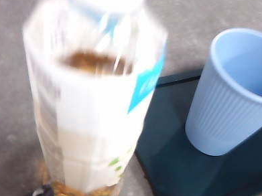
Q: Compute the lateral displacement of the pale bottle at (x=92, y=91) from the center of the fingertips. Use a full sentence.
A: Measured sideways from the fingers, the position of the pale bottle at (x=92, y=91) is 1.3 inches to the left.
Q: Along the approach direction, how far must the gripper still advance to reach the pale bottle at (x=92, y=91)? Use a full sentence.
A: The remaining forward travel before the fingers are even with the pale bottle at (x=92, y=91) is 0.8 inches.
Q: To point my fingers straight at the pale bottle at (x=92, y=91), up or down in my image? Use a full sentence.
A: To point straight at the pale bottle at (x=92, y=91), the robot's hand shifts in its camera picture up.
